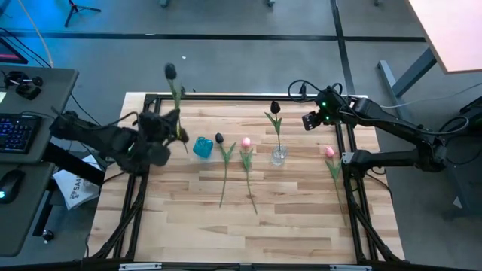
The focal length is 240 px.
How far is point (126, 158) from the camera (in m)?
0.635
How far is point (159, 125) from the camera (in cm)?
69.2
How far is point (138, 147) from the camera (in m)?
0.649
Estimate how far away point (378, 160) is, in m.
0.843
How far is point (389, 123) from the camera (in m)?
0.681
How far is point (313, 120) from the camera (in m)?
0.853
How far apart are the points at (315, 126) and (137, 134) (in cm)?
58.5
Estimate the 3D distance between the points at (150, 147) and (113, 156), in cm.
33.7
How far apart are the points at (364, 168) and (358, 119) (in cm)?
28.9
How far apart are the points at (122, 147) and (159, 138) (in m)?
0.106
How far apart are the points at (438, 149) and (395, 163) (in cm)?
13.6
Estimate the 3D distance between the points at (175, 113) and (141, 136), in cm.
14.4
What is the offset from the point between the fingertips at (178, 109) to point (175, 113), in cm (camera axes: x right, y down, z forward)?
-0.4, 1.4, -2.0
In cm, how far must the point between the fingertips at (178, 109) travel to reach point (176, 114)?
2.6
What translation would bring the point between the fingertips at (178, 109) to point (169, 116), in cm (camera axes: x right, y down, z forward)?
-2.2, 2.4, -2.6
